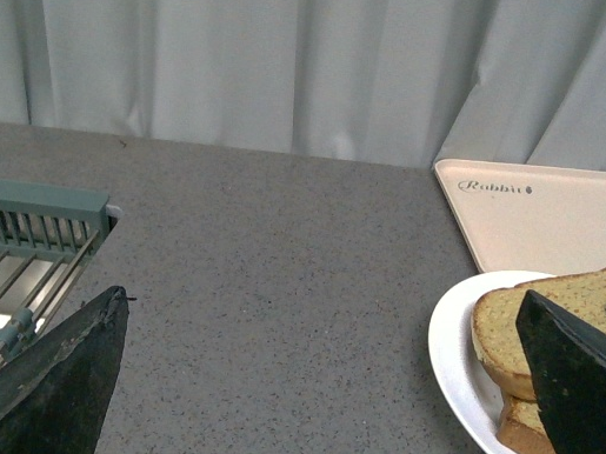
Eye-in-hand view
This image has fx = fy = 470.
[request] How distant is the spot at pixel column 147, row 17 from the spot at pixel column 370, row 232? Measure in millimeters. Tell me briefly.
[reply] Roughly 394 mm.
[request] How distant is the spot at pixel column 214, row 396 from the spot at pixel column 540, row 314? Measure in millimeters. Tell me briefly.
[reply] Roughly 292 mm.
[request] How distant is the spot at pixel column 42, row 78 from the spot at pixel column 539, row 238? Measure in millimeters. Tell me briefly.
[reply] Roughly 710 mm.
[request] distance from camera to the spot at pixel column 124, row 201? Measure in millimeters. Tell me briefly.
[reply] Maybe 549 mm.
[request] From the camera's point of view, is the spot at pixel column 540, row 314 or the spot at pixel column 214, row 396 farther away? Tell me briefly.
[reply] It would be the spot at pixel column 214, row 396.
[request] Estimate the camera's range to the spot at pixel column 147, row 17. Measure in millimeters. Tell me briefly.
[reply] About 588 mm.
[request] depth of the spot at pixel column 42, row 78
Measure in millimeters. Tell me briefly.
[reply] 666 mm, roughly.
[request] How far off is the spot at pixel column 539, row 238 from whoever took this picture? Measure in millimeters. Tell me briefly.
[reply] Around 567 mm.
